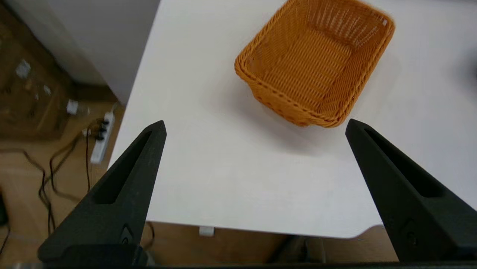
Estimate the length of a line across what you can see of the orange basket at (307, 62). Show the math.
Actual span ≈ 19.2 cm
Edges: (264, 26), (365, 83)
Apparent span = √((365 - 264)² + (83 - 26)²) = 116 px
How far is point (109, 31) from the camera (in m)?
0.766
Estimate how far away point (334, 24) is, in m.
0.495
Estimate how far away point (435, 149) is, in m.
0.445
